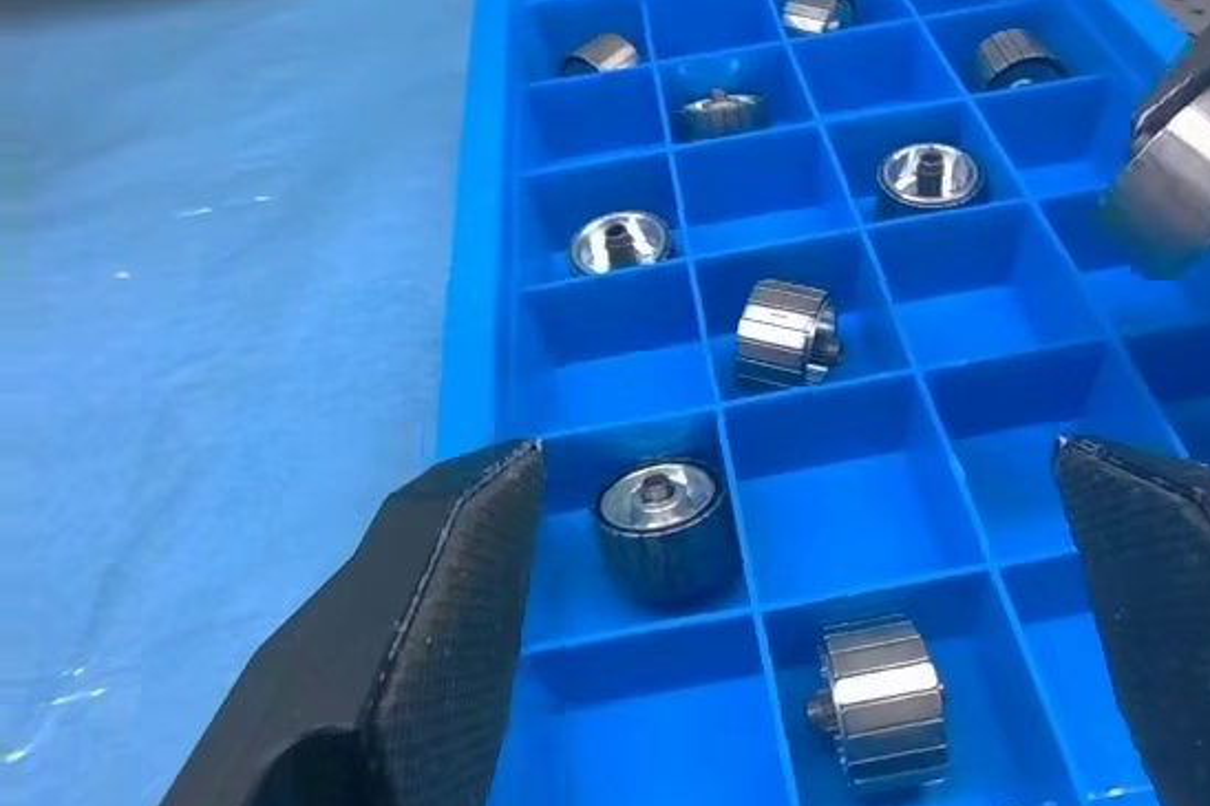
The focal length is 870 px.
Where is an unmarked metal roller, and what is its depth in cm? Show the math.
Location: (670, 550)
Edge pixels: (649, 465), (683, 602)
Span in pixels = √((683 - 649)² + (602 - 465)²) = 141 px
True span ≈ 3.5 cm
Depth = focal length × true span / span in pixels = 870 × 3.5 / 141 = 21.6 cm
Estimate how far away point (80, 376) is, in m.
0.322
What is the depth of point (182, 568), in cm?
25.7
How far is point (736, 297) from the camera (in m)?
0.263
